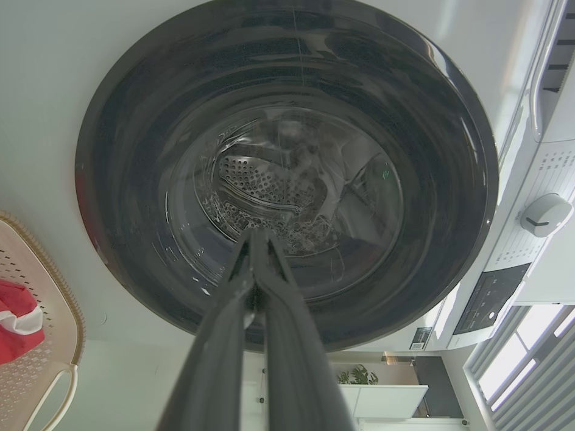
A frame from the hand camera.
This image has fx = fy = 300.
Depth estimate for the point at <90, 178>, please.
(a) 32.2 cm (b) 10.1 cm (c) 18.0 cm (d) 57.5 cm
a
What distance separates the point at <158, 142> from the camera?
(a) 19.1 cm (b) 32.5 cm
b
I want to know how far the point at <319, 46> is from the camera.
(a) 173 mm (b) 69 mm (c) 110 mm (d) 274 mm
d
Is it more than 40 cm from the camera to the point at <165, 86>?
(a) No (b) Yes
a
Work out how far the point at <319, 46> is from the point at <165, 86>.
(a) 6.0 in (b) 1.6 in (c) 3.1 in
a
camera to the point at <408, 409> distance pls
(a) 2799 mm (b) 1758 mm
a
